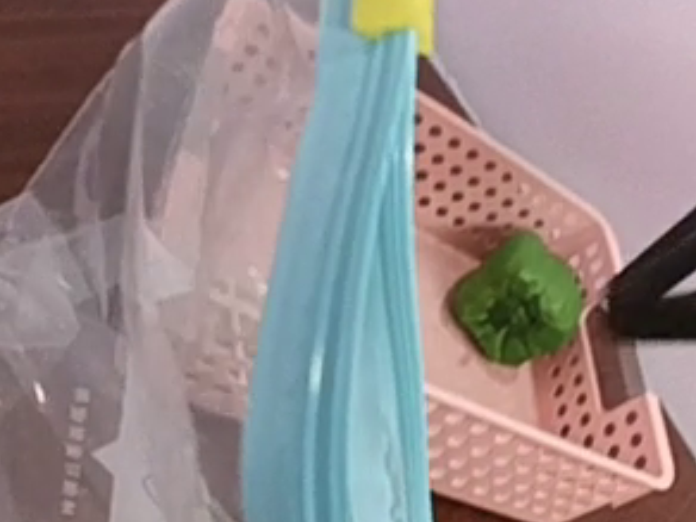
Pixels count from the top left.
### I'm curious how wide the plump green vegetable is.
About 3 inches

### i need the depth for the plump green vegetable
About 18 inches

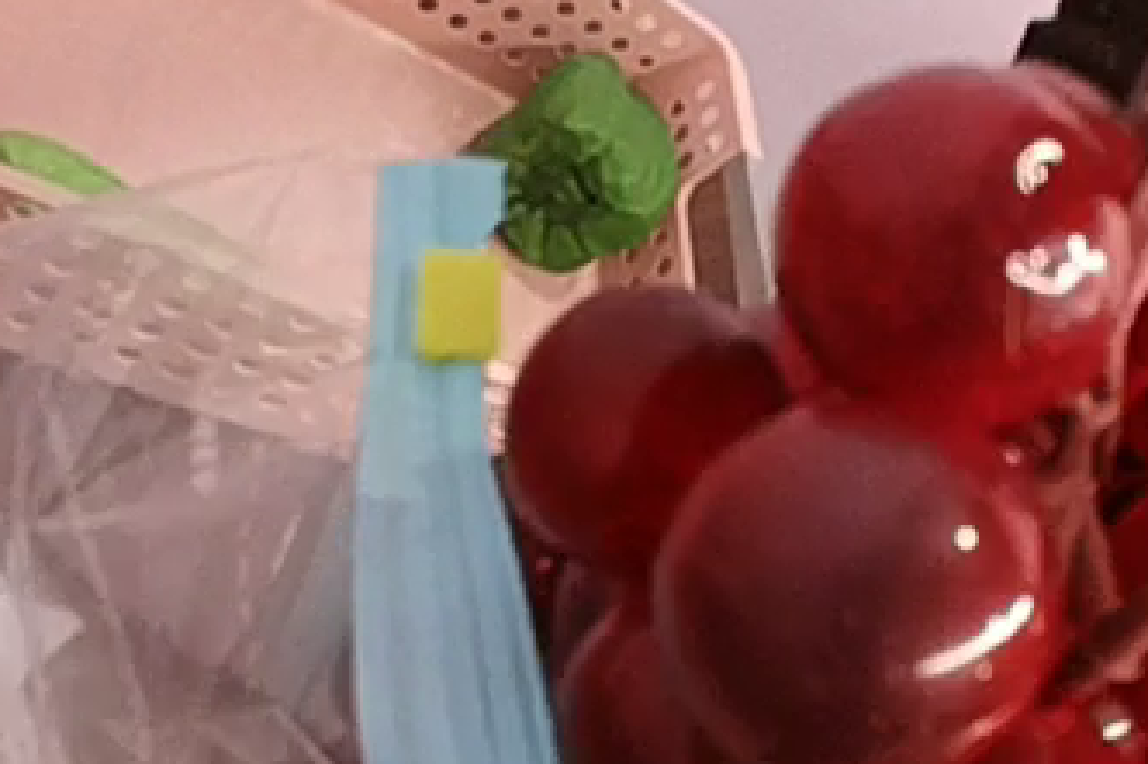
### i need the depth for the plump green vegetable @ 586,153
About 16 inches

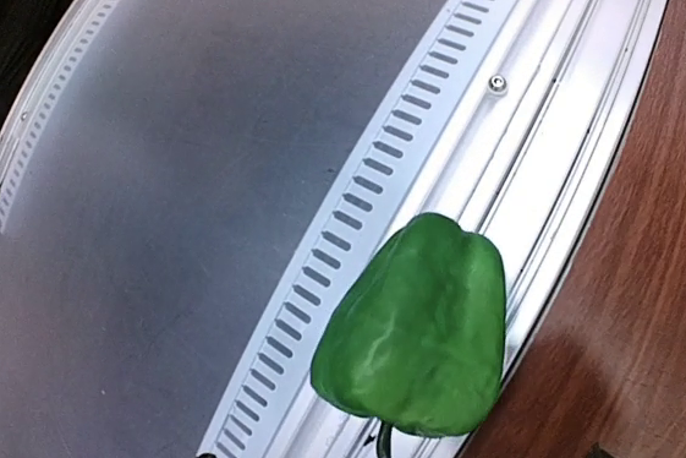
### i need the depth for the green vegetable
About 5 inches

